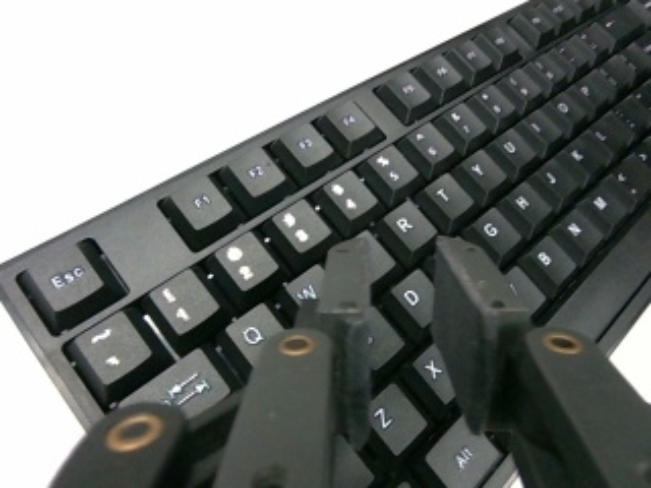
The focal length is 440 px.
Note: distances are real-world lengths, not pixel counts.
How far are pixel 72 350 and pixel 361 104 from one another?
11.5 cm

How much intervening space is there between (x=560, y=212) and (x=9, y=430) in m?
0.178

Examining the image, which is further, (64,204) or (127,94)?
(127,94)

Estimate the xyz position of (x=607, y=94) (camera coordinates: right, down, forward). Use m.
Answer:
(0.122, -0.065, 0.180)

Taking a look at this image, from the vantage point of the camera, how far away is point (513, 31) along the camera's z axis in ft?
0.620

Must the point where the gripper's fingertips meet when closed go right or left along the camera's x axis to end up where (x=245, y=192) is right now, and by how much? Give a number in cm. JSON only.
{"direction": "left", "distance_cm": 4.3}

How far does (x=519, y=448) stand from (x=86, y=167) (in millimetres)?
150

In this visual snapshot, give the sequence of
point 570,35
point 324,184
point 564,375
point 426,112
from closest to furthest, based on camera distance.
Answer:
point 564,375 → point 324,184 → point 426,112 → point 570,35

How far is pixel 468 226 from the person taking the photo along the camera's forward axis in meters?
0.142

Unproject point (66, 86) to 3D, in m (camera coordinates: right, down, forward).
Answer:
(-0.092, -0.057, 0.166)

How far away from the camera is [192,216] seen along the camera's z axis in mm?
126

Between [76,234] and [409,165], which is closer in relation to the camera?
[76,234]

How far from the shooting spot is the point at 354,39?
0.660ft

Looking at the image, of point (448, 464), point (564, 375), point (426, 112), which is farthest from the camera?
point (426, 112)

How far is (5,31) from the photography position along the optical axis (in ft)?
0.566

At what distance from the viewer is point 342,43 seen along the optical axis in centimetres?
19.9

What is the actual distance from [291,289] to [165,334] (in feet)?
0.110

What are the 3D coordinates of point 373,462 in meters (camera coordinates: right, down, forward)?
(0.012, 0.055, 0.111)

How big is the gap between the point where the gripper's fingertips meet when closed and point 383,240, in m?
0.027

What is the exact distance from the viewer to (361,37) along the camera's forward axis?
0.203 meters

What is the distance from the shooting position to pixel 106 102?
0.166 metres

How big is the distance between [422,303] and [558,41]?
15.4cm

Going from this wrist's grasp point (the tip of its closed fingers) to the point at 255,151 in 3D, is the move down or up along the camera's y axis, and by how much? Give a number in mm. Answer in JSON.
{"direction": "up", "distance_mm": 36}

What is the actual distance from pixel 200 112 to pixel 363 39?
8.4 cm

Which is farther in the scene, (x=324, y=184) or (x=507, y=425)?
(x=324, y=184)

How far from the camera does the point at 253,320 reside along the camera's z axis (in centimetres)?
11.7

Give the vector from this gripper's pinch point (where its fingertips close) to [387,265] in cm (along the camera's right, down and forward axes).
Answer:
(-0.2, -0.1, 1.8)
